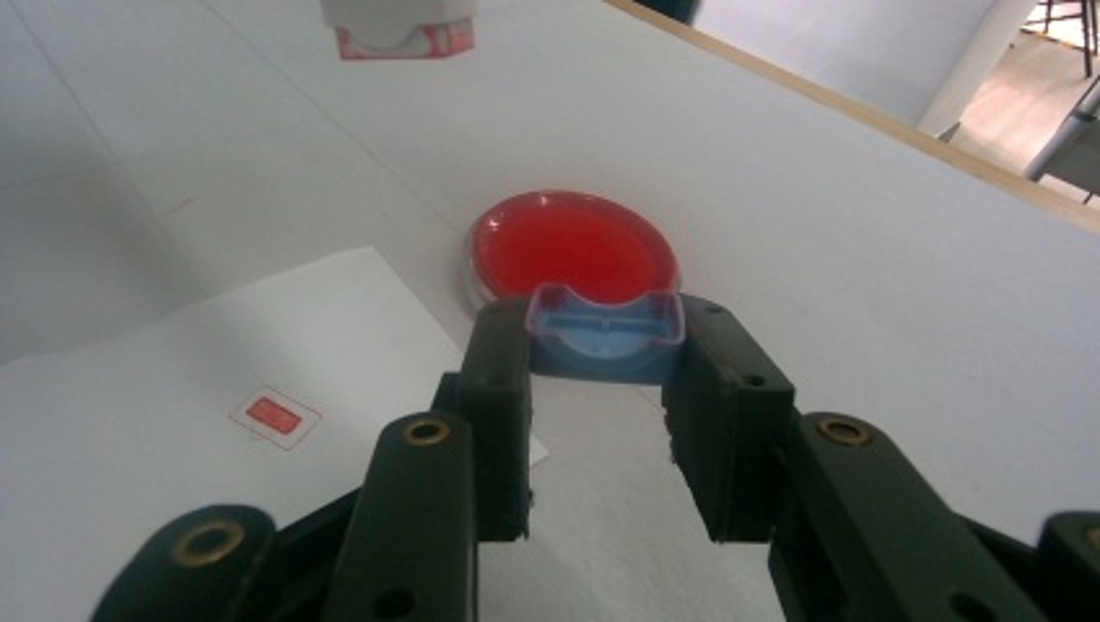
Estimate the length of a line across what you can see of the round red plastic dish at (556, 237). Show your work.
Physical size ≈ 7.4 cm
Opposite edges: (473, 247), (668, 247)
Size in the image = 668 − 473 = 195 px
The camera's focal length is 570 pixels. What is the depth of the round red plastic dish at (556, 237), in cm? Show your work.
Distance = focal length × physical size ÷ size in the image = 570 × 7.4 ÷ 195 = 21.6 cm
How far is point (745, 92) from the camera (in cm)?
38.4
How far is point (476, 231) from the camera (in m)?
0.20
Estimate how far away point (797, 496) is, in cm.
6.4
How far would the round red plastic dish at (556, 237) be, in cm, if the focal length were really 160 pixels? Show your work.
Distance = focal length × physical size ÷ size in the image = 160 × 7.4 ÷ 195 = 6.1 cm
